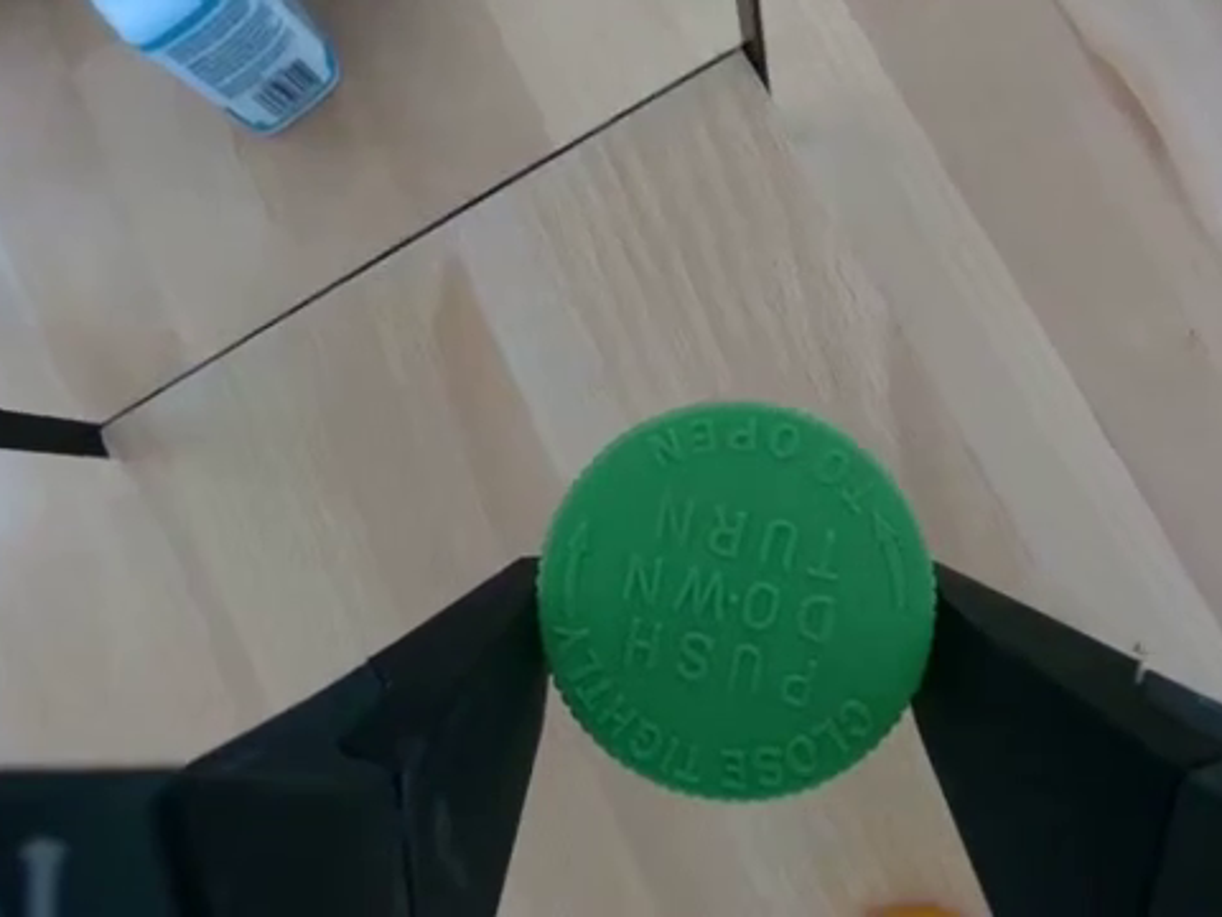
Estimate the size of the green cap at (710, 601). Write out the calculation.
Physical size ~ 4.3 cm
Edges: (538, 601), (935, 601)
Apparent size = 935 - 538 = 397 px
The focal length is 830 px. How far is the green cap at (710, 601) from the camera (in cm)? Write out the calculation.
Distance from the camera = focal length * physical size / apparent size = 830 * 4.3 / 397 = 9.0 cm
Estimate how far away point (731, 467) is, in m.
0.091
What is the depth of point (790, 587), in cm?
8.8
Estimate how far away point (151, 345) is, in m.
0.279
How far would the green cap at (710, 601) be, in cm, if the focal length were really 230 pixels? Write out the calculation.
Distance from the camera = focal length * physical size / apparent size = 230 * 4.3 / 397 = 2.5 cm
